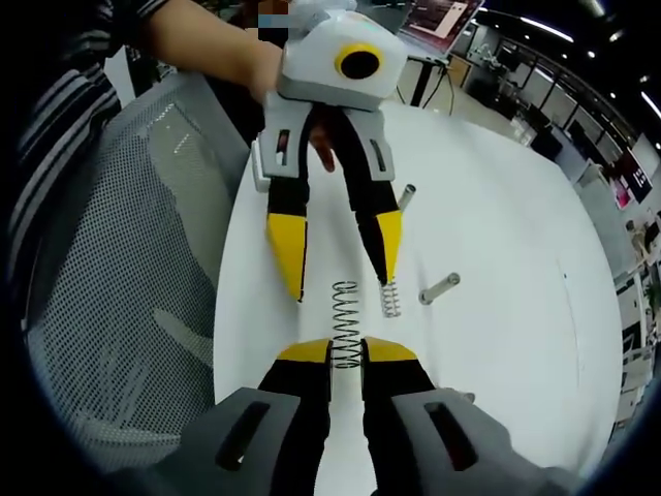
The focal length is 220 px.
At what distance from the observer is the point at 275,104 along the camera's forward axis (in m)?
0.116

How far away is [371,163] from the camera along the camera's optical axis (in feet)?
0.452

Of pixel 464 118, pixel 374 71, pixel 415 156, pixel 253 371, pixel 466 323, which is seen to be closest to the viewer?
pixel 374 71

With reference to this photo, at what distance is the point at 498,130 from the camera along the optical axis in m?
2.656

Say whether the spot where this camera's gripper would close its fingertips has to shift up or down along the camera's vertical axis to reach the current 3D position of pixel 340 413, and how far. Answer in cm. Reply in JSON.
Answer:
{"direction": "down", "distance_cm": 8.7}

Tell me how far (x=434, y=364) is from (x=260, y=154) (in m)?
0.231

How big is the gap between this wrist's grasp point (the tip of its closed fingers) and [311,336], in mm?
69

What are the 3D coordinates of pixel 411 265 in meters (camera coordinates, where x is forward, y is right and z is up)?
(0.234, 0.081, -0.023)

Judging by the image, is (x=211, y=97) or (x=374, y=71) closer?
(x=374, y=71)

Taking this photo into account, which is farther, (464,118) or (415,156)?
(464,118)

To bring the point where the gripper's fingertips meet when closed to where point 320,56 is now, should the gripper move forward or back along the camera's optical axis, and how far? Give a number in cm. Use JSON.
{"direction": "back", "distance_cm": 4.0}

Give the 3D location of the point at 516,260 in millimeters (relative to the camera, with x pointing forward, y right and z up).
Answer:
(258, 278, -26)

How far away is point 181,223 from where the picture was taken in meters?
0.191

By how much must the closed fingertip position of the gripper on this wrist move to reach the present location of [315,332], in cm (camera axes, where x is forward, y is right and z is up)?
(6.2, -2.5, -1.8)

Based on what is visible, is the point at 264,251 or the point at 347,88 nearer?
the point at 347,88

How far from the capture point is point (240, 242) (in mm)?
223

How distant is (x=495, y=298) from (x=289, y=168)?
27.5 centimetres

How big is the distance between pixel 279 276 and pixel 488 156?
0.520 m

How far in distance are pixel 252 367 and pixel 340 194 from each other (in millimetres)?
219

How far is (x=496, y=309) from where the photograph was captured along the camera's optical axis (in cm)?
21.5

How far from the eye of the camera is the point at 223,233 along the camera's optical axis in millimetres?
251

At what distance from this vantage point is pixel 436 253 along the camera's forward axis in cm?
24.5

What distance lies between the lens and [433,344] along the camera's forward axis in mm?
190

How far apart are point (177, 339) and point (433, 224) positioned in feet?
1.080

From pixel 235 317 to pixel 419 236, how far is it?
0.224 meters

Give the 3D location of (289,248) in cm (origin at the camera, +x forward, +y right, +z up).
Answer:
(11.7, -2.7, -0.2)

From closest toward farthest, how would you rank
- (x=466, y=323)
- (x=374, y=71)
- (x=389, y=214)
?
(x=374, y=71) < (x=389, y=214) < (x=466, y=323)
